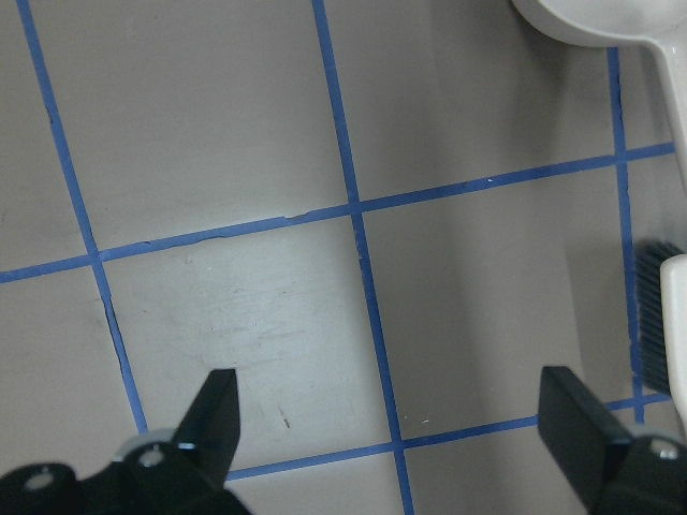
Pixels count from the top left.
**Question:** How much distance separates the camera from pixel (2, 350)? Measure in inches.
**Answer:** ~18.3 inches

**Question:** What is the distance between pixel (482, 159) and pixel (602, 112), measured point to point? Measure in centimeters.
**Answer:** ~11.2 centimeters

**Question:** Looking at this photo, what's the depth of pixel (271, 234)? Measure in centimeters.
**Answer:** ~45.2 centimeters

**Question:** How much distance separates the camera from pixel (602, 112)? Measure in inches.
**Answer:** ~17.3 inches

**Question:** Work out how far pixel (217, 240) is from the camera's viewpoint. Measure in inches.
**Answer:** ~17.8 inches

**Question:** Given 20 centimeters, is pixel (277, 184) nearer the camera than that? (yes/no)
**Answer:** no

